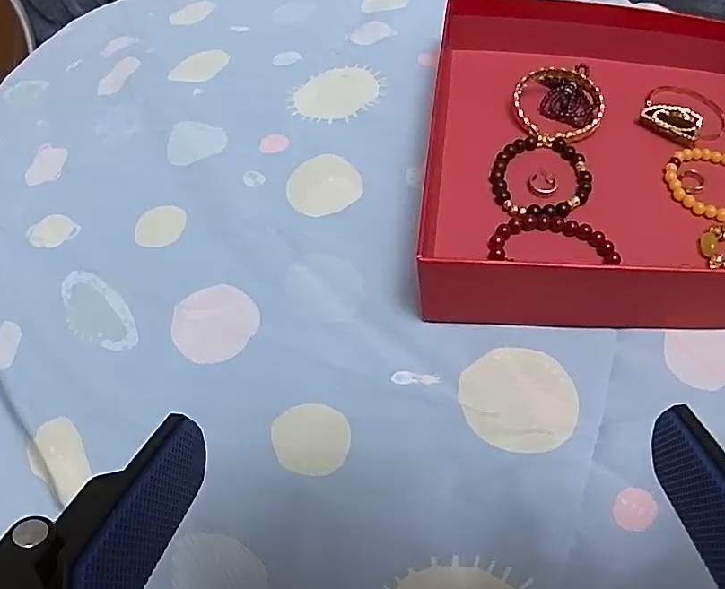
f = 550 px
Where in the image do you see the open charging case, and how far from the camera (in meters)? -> No open charging case in view, so I can't say.
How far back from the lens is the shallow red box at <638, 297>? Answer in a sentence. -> The shallow red box at <638, 297> sits 0.217 meters from the camera.
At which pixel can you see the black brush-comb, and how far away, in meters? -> There isn't a black brush-comb in this view.
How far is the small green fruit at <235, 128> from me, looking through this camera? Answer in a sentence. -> I'd need a view that shows the small green fruit, and this one doesn't.
